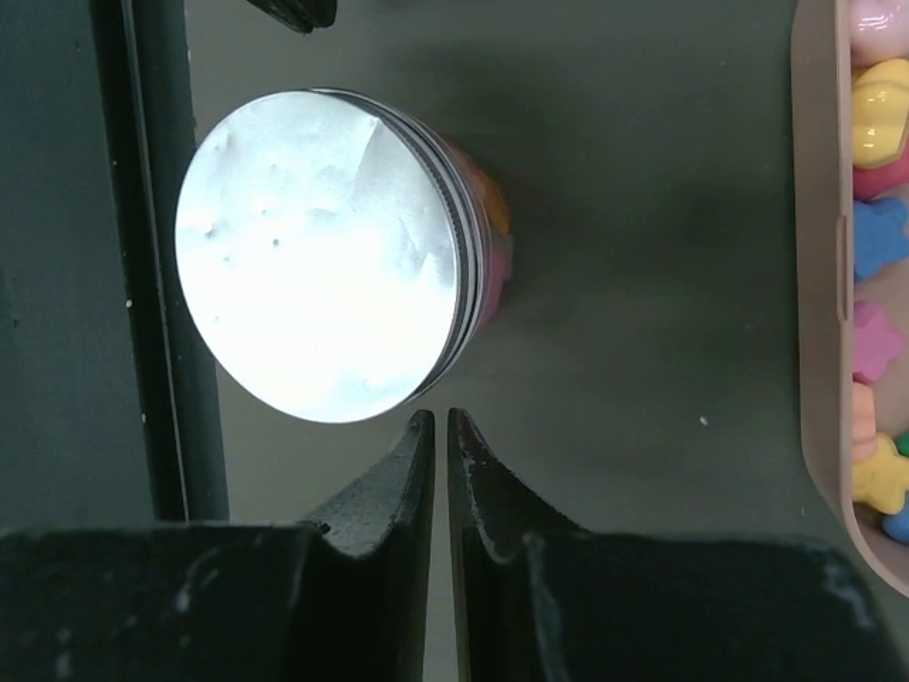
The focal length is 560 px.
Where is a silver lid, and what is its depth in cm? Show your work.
Location: (324, 256)
Edges: (275, 95), (356, 419)
Span in the image = √((356 - 275)² + (419 - 95)²) = 334 px
Real span ≈ 8.1 cm
Distance = focal length × real span / span in the image = 560 × 8.1 / 334 = 13.6 cm
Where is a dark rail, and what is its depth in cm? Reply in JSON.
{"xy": [149, 256], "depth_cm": 24.3}
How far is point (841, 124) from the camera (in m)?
0.123
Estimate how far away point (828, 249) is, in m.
0.135
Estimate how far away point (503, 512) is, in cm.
8.5
